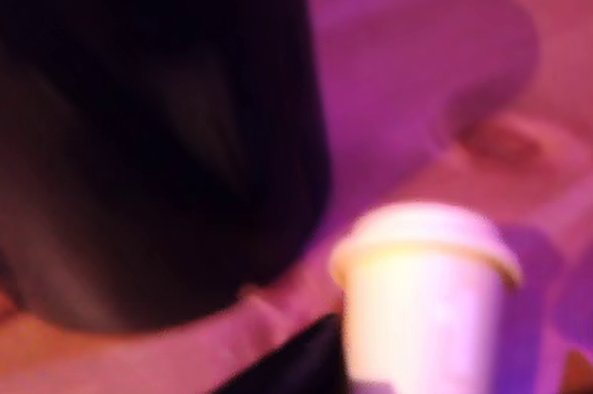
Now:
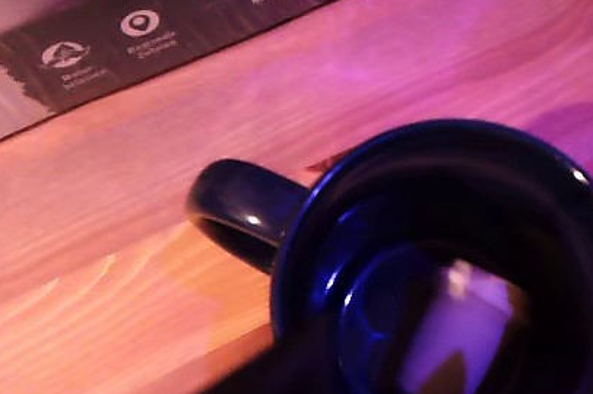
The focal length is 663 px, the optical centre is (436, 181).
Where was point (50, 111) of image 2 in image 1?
out of view
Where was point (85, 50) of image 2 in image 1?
out of view
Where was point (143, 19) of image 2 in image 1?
out of view
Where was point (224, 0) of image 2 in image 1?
out of view
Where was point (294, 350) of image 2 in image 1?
on the gripper
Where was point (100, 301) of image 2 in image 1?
out of view
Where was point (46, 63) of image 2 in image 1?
out of view
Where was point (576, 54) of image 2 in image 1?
out of view
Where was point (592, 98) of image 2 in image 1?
out of view
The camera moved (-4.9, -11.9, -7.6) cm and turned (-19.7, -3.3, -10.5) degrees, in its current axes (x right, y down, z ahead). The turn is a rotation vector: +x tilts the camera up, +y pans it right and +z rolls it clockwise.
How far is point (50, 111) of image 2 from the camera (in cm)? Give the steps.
In image 1: out of view, so can't triangulate
Depth by eye ≈ 24.1 cm
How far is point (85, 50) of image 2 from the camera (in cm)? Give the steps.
In image 1: out of view, so can't triangulate
Depth by eye ≈ 22.3 cm
